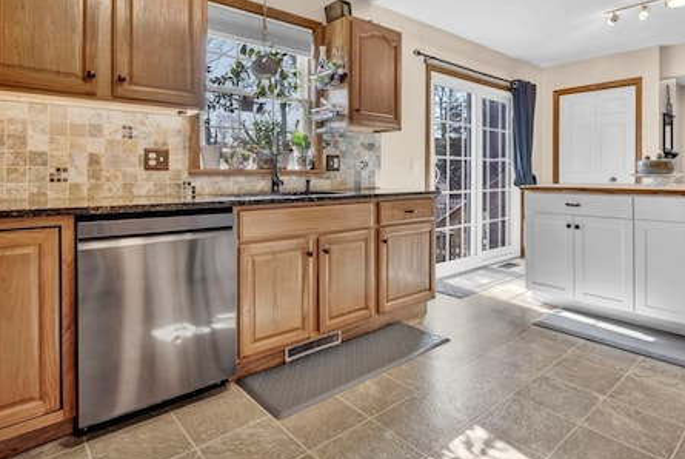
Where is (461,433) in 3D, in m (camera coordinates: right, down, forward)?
(0.51, 0.86, 1.83)

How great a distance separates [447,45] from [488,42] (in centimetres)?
65

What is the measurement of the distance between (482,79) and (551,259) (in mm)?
2396

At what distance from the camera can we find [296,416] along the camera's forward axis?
2.00 metres

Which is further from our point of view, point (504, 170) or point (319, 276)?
point (504, 170)

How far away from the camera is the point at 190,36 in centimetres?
221

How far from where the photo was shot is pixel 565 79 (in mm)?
5176

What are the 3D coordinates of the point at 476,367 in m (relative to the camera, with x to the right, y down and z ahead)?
(0.76, 0.76, 2.39)

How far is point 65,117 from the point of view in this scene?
2.15m

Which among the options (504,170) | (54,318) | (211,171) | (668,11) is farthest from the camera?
(504,170)

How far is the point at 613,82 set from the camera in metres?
4.74

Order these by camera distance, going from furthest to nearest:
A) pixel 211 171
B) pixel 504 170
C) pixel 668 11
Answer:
pixel 504 170, pixel 668 11, pixel 211 171

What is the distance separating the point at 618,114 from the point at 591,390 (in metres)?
4.01

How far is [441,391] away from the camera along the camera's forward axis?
7.08ft

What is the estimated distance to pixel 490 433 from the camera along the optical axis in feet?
5.97

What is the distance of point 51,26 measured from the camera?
1.85 metres

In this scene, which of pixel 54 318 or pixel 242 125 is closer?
pixel 54 318

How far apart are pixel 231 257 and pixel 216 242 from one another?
4.5 inches

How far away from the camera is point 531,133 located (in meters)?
5.15

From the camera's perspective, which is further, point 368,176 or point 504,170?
point 504,170

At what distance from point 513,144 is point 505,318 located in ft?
9.16

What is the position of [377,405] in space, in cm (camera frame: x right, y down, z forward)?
(18, 82, 206)

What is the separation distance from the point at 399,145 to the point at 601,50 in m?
2.97
